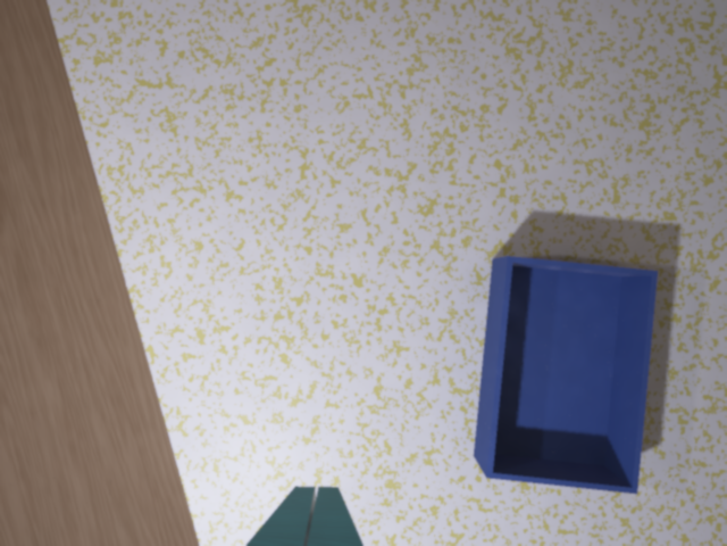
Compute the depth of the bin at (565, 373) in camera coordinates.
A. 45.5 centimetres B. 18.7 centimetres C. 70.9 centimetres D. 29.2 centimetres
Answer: A.
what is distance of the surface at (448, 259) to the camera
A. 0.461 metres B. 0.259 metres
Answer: A.
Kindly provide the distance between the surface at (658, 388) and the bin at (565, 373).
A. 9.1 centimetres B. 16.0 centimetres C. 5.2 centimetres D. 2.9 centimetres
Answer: A.
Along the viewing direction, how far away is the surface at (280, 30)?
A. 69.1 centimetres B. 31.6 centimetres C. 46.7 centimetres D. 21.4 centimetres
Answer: C.
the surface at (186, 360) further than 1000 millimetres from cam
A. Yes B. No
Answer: B.
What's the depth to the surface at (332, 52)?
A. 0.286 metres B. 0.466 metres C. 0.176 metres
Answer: B.
